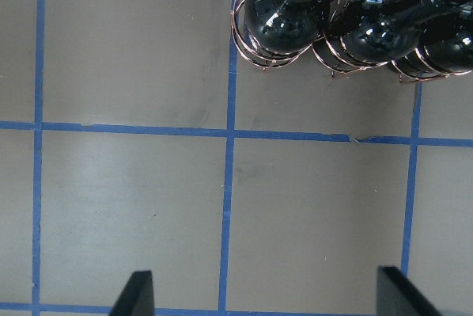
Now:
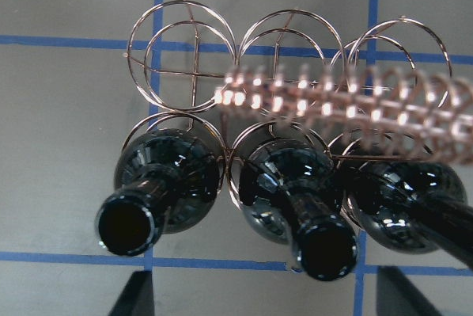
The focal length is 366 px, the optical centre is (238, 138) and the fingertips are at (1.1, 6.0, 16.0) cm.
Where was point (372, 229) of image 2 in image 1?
[452, 53]
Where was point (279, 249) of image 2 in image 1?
[345, 122]
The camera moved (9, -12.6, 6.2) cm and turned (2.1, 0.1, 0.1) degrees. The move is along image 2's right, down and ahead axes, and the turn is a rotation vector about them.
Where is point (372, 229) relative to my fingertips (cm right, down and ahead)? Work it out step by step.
In image 1: (452, 53)
Lens distortion: small
Corrected for the turn = (452, 53) rotated by (-2.1, -0.1, -0.1) degrees = (449, 67)
Shift in y = 67 - 229 = -162 px
Pixels from centre = 67 - 138 = -71 px
Depth = (focal length * move down - pixels from centre * move ahead) / shift = (366 * (-12.6) - (-71) * 6.2) / (-162) = (-4611.6 - (-440.2)) / (-162) = -4171.4 / (-162) = 25.7 cm
Right of the camera = (x - centre x) * depth / focal length = (372 - 238) * 25.7 / 366 = 9.4 cm
Down from the camera = (y - centre y) * depth / focal length = (229 - 138) * 25.7 / 366 = 6.4 cm
Offset = (right, down, depth) - fingertips = (9.4, 6.4, 25.7) - (1.1, 6.0, 16.0) = (8.3, 0.4, 9.7) cm
Between the fingers? no
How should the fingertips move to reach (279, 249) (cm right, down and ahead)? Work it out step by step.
In image 1: (345, 122)
Lens distortion: small
Corrected for the turn = (345, 122) rotated by (-2.1, -0.1, -0.1) degrees = (344, 135)
Shift in y = 135 - 249 = -114 px
Pixels from centre = 135 - 138 = -3 px
Depth = (focal length * move down - pixels from centre * move ahead) / shift = (366 * (-12.6) - (-3) * 6.2) / (-114) = (-4611.6 - (-18.6)) / (-114) = -4593 / (-114) = 40.3 cm
Right of the camera = (x - centre x) * depth / focal length = (279 - 238) * 40.3 / 366 = 4.5 cm
Down from the camera = (y - centre y) * depth / focal length = (249 - 138) * 40.3 / 366 = 12.2 cm
Offset = (right, down, depth) - fingertips = (4.5, 12.2, 40.3) - (1.1, 6.0, 16.0) = (3.4, 6.2, 24.3) cm
Between the fingers? no
